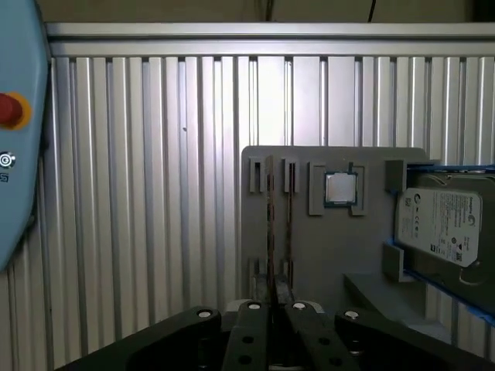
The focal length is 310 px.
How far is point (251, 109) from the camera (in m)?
0.34
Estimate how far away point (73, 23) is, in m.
0.33
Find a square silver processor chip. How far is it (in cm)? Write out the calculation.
Location: (339, 183)
Edge pixels: (340, 173), (340, 204)
Size in pixels = 204 − 173 = 31 px
True size ≈ 3.3 cm
Distance = focal length × true size ÷ size in pixels = 310 × 3.3 ÷ 31 = 33.0 cm
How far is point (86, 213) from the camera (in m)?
0.34
